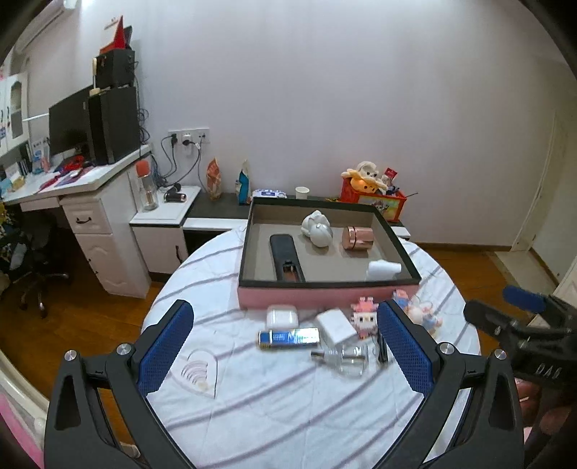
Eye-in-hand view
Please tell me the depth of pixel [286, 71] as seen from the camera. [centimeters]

Pixel [286, 71] sits about 89.7 centimeters away.

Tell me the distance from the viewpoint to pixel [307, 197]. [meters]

I'd say 1.201 meters.

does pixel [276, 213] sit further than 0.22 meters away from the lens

Yes

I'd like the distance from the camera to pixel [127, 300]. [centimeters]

Looks like 105.2 centimeters.

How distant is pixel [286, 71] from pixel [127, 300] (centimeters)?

About 154.8 centimeters.

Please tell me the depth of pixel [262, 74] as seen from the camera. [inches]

The depth is 35.4 inches.

